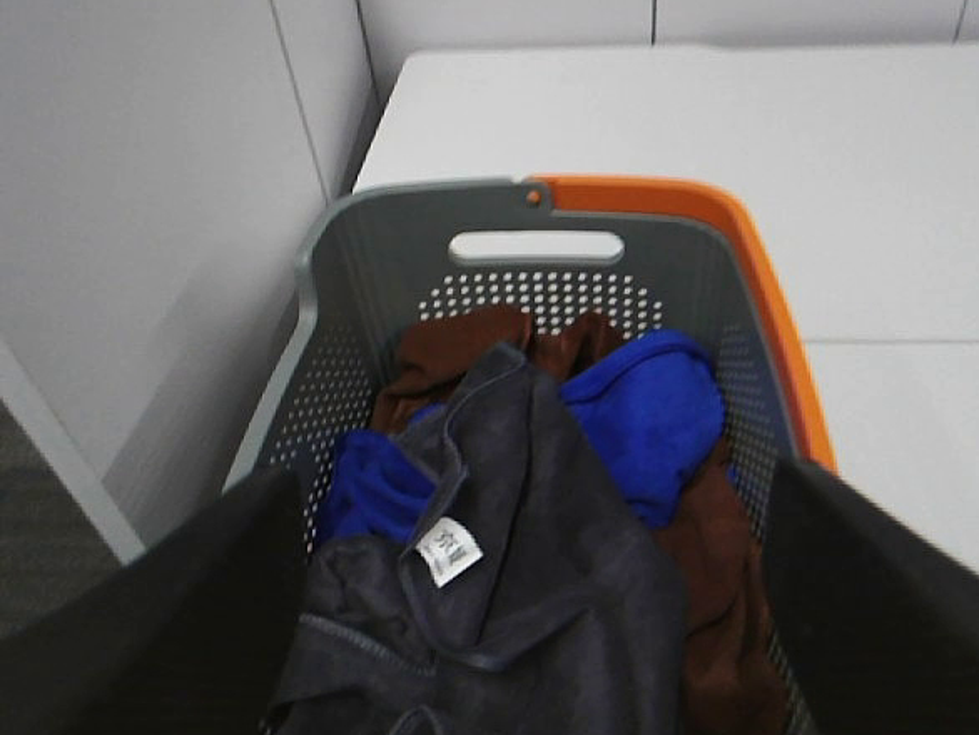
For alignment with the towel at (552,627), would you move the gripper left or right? right
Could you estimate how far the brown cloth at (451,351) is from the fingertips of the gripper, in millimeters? approximately 440 millimeters
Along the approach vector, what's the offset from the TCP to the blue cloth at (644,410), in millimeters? approximately 341 millimeters
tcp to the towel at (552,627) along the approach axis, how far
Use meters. approximately 0.193 meters
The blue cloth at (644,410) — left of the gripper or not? no
